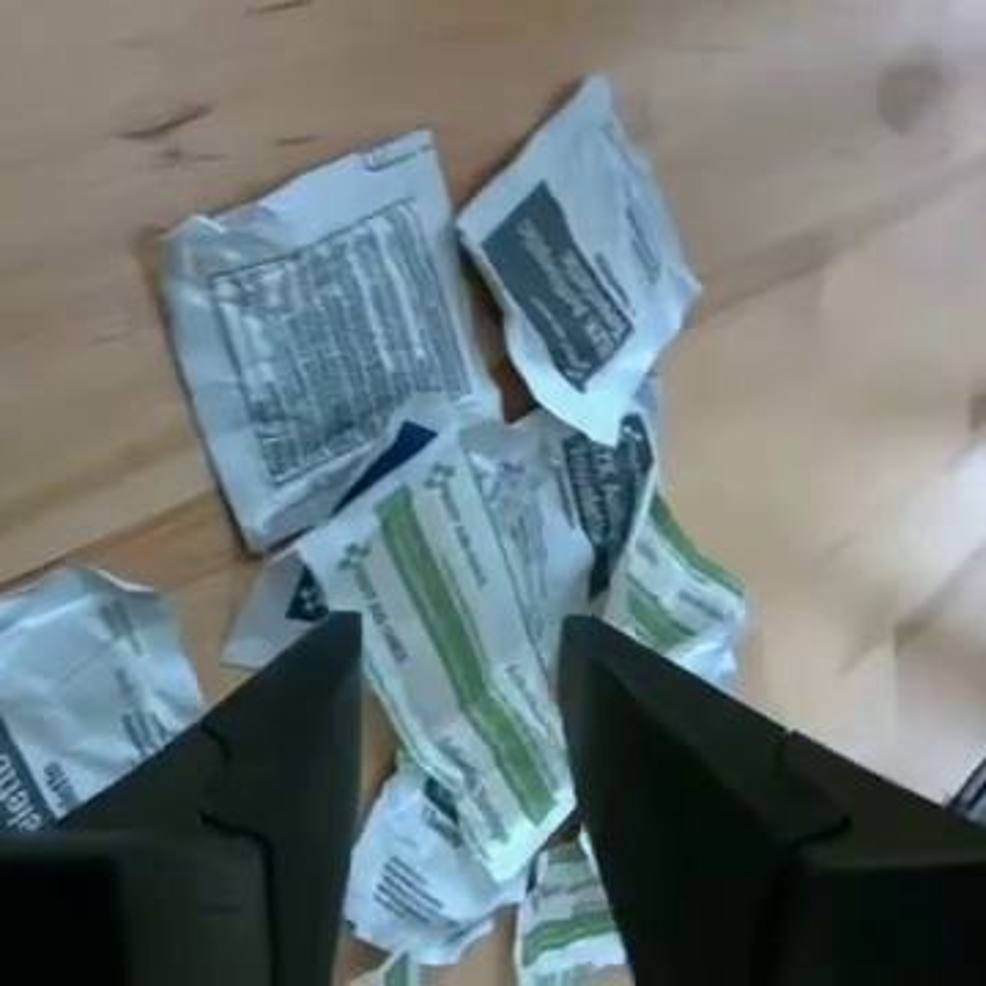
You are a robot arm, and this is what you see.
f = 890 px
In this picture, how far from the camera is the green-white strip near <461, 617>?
About 16.0 cm
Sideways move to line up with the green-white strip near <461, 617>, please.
Right 0.5 cm
